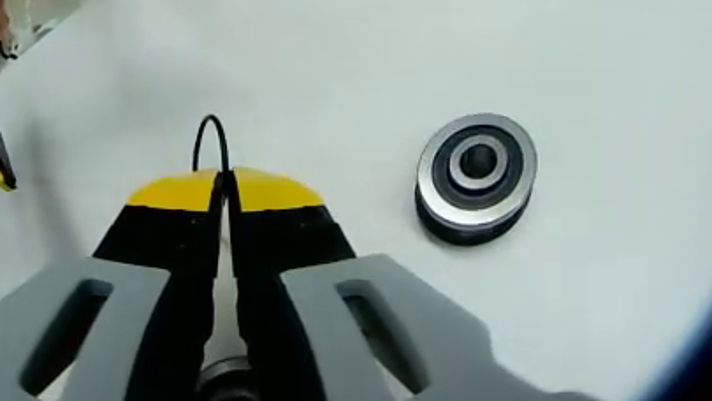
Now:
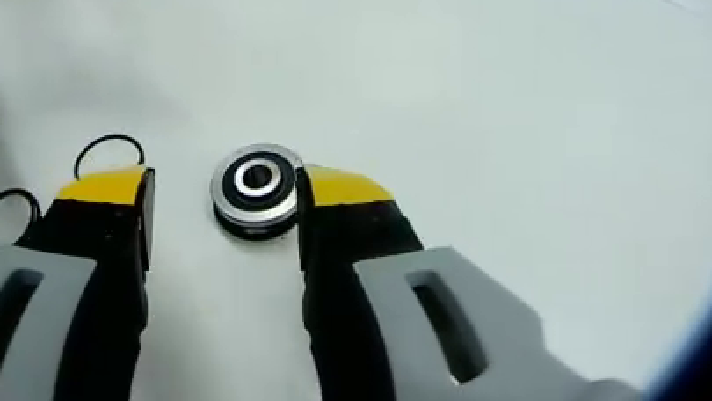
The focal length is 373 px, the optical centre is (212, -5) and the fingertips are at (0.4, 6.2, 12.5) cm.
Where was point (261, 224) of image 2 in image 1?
[484, 226]
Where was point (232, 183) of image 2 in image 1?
[447, 172]
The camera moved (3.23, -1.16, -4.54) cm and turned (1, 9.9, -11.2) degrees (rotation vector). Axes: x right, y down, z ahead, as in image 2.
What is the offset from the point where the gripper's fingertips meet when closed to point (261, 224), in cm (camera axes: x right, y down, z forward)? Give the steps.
Same point in image 1: (484, 226)
Lens distortion: too large to triangulate
Depth by eye ≈ 12.6 cm
Right of the camera ≈ 1.9 cm
Down from the camera ≈ 9.0 cm
Offset = (right, down, depth) - fingertips = (1.9, 9.0, 12.6) - (0.4, 6.2, 12.5) = (1.5, 2.8, 0.1) cm
Between the fingers? no
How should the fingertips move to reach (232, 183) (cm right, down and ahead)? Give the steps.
Same point in image 1: (447, 172)
Lens distortion: too large to triangulate
Depth by eye ≈ 14.2 cm
Right of the camera ≈ 0.9 cm
Down from the camera ≈ 7.9 cm
Offset = (right, down, depth) - fingertips = (0.9, 7.9, 14.2) - (0.4, 6.2, 12.5) = (0.5, 1.7, 1.7) cm
Between the fingers? no
